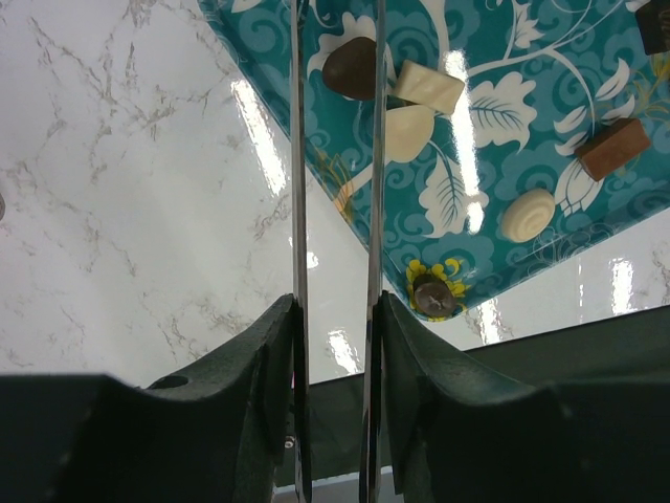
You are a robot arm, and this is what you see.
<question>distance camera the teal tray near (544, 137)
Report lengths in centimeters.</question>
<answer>about 25.2 cm</answer>
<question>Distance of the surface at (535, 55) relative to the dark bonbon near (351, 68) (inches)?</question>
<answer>about 4.2 in</answer>
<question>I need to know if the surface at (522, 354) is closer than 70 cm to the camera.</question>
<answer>yes</answer>
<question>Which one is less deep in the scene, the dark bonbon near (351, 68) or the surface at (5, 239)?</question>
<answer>the dark bonbon near (351, 68)</answer>
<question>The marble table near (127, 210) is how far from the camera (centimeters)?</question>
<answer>about 27.4 cm</answer>
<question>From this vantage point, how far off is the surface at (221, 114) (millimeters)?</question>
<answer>about 248 mm</answer>
